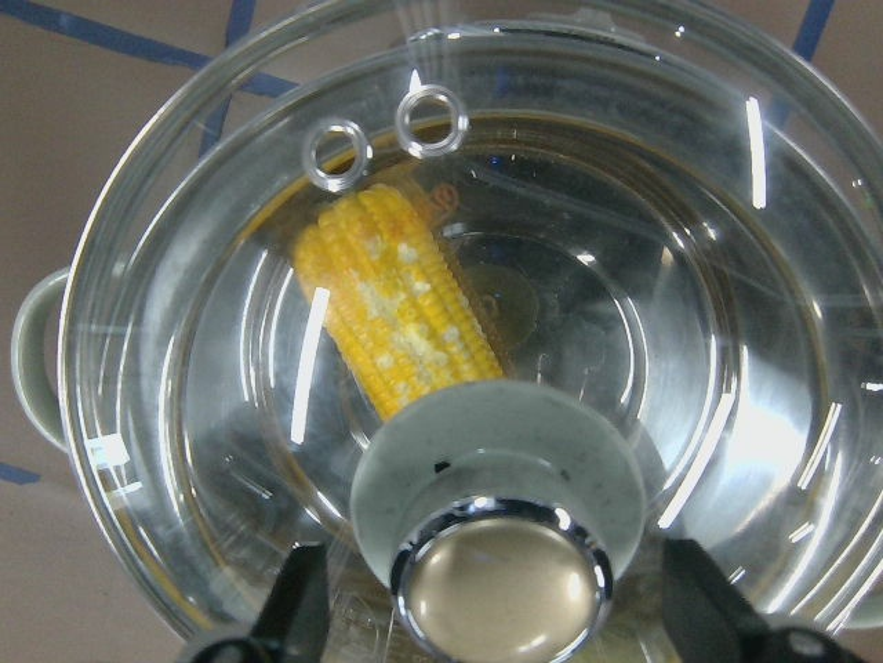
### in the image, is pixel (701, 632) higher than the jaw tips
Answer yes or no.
No.

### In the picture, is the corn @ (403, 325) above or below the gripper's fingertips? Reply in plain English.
The corn @ (403, 325) appears above the gripper's fingertips in the picture.

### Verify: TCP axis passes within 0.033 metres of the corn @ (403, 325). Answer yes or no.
No.

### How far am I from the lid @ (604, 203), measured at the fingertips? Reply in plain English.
The gap from the gripper tips to the lid @ (604, 203) is around 0.146 metres.

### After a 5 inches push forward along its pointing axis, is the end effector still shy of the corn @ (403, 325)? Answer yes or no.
No.

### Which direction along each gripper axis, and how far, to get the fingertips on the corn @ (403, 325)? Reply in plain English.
The hand-frame displacement from the fingertips to the corn @ (403, 325) is 0.026 metres to the left, 0.053 metres up and 0.061 metres forward.

